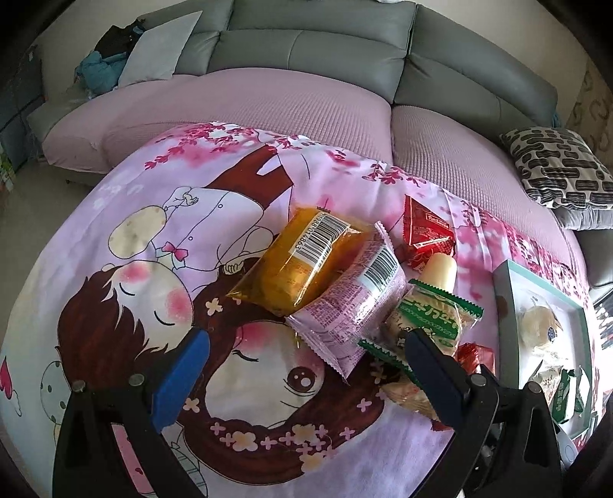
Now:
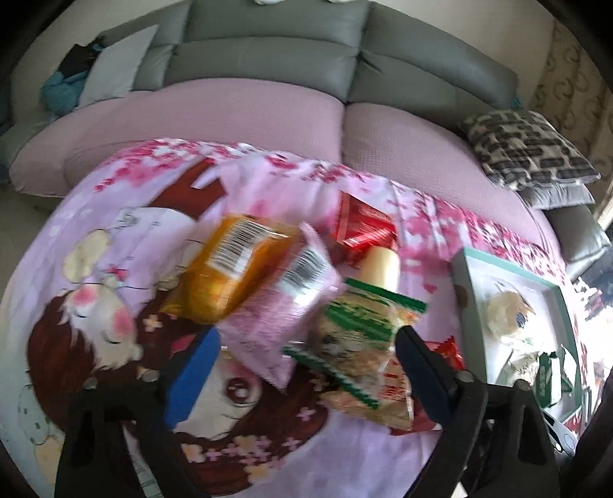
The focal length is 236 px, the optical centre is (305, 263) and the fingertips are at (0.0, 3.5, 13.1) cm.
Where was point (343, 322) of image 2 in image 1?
[415, 319]
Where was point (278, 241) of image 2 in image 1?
[351, 236]
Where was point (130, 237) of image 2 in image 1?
[188, 217]
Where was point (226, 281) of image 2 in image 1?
[308, 271]
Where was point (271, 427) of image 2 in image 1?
[331, 417]
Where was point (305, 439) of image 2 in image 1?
[360, 430]
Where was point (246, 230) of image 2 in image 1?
[328, 223]
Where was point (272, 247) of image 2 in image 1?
[345, 241]
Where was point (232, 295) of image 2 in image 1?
[309, 285]
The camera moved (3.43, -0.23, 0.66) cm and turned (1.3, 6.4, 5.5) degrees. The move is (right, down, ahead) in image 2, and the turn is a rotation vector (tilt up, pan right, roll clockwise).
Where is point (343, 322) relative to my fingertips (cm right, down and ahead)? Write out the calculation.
Same point in image 1: (415, 319)
Lens distortion: too large to triangulate
Depth by eye ≈ 13.0 cm
Right of the camera = (x - centre x) × depth / focal length = (343 - 305) × 13.0 / 236 = 2.1 cm
Down from the camera = (y - centre y) × depth / focal length = (322 - 263) × 13.0 / 236 = 3.2 cm
From the fingertips = (right, down, depth) - fingertips = (2.1, 3.2, 13.0) - (0.0, 3.5, 13.1) = (2.1, -0.3, -0.1) cm
Between the fingers? maybe
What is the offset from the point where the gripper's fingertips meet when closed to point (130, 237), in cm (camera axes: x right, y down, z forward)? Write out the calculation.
Same point in image 1: (188, 217)
Lens distortion: too large to triangulate
Depth by eye ≈ 17.5 cm
Right of the camera ≈ -16.4 cm
Down from the camera ≈ -2.5 cm
From the fingertips = (right, down, depth) - fingertips = (-16.4, -2.5, 17.5) - (0.0, 3.5, 13.1) = (-16.4, -6.0, 4.4) cm
Between the fingers? no
